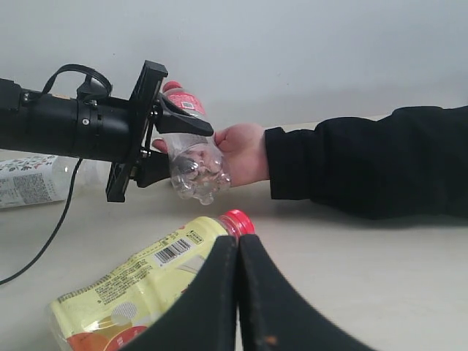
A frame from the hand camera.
I'm aiming for the bottle at pixel x=199, y=164: left or right from here?
My answer: left.

Say whether the arm needs to shift left or right to align with the sleeved forearm at pixel x=398, y=164.
Confirmed: right.

How far forward along the gripper's axis does the bottle at pixel x=199, y=164 sit relative to the gripper's fingertips?
About 24 cm along the axis.

Give the along-axis distance from the fingertip plane to the sleeved forearm at pixel x=398, y=164.
23 cm along the approach axis.

